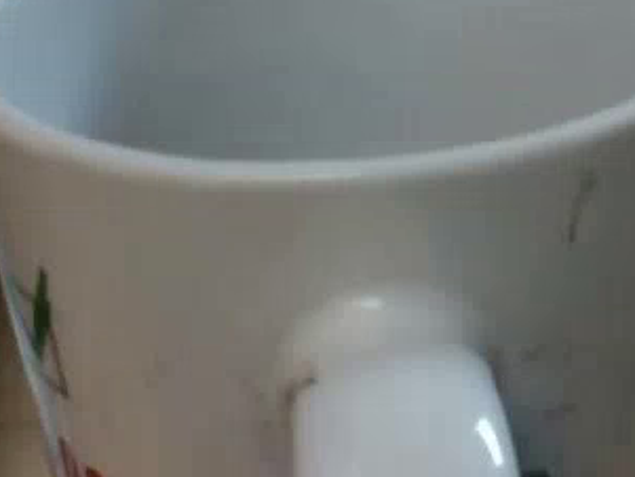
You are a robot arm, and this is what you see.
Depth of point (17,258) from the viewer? 12.3 centimeters
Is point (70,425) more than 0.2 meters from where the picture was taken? no
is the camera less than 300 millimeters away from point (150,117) yes
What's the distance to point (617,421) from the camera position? 13.0 centimeters
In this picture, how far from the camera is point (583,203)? 10.8 centimeters
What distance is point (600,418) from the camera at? 12.7 centimeters
